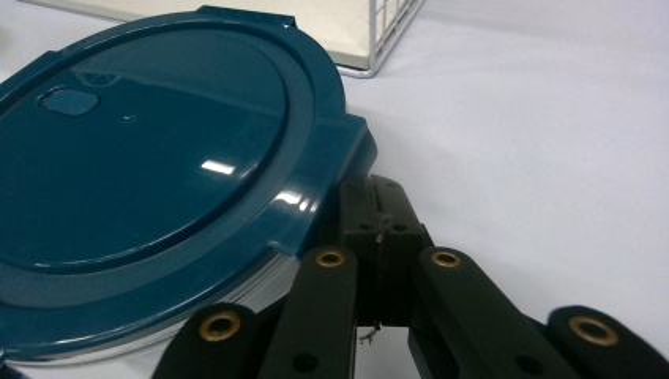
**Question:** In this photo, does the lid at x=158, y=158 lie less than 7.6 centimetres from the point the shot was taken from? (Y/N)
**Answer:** N.

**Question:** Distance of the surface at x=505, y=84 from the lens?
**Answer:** Its depth is about 21.0 centimetres.

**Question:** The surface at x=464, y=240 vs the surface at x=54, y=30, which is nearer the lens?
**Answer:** That's the surface at x=464, y=240.

